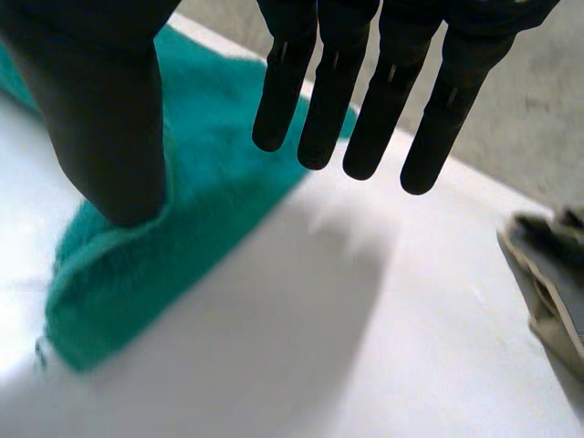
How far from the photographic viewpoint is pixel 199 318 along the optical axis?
129mm

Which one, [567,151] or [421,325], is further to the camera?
[567,151]

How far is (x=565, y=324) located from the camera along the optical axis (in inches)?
7.58

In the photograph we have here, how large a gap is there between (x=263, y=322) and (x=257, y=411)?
35 millimetres

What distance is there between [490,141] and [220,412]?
579 mm

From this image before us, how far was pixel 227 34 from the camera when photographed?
59.3cm

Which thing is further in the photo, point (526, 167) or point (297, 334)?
point (526, 167)

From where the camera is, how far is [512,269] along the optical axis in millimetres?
261

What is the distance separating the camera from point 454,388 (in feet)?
0.494

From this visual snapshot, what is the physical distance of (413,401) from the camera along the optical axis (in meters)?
0.136

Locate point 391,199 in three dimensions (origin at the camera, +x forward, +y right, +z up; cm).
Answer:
(28.5, 8.2, 1.3)

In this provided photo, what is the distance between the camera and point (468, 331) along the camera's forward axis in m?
0.185

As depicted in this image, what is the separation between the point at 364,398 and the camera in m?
0.129

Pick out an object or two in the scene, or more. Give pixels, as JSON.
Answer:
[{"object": "towel", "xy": [210, 182]}]

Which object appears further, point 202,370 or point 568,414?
point 568,414

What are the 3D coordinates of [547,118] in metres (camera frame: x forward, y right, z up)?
(0.514, 0.373, 0.141)

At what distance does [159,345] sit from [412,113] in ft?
1.718

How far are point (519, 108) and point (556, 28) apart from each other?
0.338 ft
